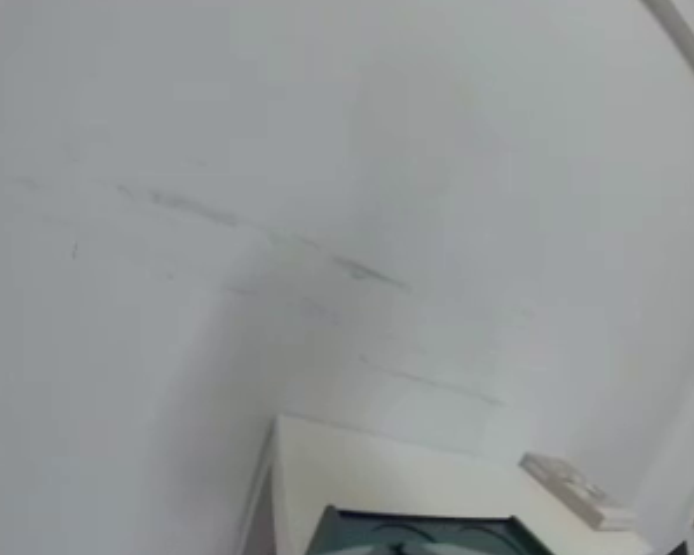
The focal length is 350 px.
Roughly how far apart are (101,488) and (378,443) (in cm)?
54.4

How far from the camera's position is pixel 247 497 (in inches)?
23.01

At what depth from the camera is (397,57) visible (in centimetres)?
61.0

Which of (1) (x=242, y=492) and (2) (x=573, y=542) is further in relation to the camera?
(1) (x=242, y=492)

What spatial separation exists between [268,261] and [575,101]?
0.737m

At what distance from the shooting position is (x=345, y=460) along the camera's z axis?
0.504 meters

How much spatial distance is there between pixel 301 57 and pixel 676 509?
2175 millimetres

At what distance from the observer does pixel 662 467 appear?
3.027 ft

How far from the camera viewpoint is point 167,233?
1.793 feet

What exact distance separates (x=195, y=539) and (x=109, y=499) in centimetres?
19.2

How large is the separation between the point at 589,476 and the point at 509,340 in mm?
608

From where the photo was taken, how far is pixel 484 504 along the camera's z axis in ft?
1.602

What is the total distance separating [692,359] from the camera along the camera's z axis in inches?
35.27

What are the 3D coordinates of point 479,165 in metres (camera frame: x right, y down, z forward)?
(0.242, -0.221, 0.655)

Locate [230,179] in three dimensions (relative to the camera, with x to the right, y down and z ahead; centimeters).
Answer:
(-18.0, -15.8, 56.4)

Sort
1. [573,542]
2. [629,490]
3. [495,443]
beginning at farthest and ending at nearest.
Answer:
1. [629,490]
2. [495,443]
3. [573,542]

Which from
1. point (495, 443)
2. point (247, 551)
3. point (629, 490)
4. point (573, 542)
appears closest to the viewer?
point (573, 542)

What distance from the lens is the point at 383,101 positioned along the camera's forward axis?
0.610 meters

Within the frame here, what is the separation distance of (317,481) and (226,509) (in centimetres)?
31.0

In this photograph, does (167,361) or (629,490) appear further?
(629,490)

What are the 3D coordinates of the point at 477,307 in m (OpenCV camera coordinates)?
(0.256, 0.053, 0.672)

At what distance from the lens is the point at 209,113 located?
552 mm

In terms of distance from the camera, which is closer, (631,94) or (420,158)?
(420,158)
